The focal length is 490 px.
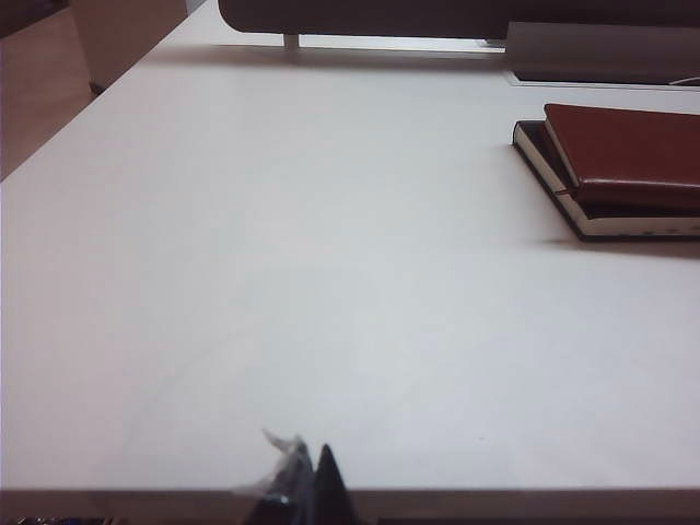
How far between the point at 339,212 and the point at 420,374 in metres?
0.169

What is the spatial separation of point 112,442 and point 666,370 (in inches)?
11.35

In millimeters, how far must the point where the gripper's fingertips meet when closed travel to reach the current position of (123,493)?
163

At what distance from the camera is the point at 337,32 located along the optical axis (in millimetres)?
744

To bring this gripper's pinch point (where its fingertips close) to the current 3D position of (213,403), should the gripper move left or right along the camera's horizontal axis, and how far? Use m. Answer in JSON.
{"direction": "left", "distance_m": 0.064}

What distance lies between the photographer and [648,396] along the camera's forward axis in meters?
0.261

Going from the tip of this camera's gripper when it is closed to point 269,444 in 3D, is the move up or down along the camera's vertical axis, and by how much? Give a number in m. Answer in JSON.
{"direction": "down", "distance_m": 0.046}

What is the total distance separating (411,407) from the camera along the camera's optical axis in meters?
0.251

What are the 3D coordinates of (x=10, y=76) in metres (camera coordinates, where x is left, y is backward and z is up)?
(2.028, -2.879, 1.092)

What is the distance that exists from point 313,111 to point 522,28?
14.21 inches

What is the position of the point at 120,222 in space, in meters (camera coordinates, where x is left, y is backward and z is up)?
(0.179, -0.373, 0.031)

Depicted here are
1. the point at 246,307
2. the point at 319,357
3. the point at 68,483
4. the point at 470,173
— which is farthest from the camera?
the point at 470,173

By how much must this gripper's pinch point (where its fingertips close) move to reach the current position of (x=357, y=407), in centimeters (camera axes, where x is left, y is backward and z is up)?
(-0.8, -15.5, -3.4)

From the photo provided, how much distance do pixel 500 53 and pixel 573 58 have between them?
0.106m

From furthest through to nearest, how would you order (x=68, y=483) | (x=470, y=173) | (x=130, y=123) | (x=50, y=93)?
(x=50, y=93), (x=130, y=123), (x=470, y=173), (x=68, y=483)

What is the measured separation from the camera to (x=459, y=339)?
0.288 m

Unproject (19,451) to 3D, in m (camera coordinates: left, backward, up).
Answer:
(0.155, -0.226, -0.085)

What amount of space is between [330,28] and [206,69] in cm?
20.1

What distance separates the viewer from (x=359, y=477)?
0.726ft

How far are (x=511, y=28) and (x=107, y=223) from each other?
2.002 feet

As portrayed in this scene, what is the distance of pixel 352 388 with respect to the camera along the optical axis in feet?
0.849

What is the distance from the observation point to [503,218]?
394mm

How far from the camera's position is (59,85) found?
2.755 m

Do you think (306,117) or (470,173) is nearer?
(470,173)

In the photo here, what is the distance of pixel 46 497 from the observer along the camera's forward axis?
0.214 m

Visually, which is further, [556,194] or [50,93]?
[50,93]
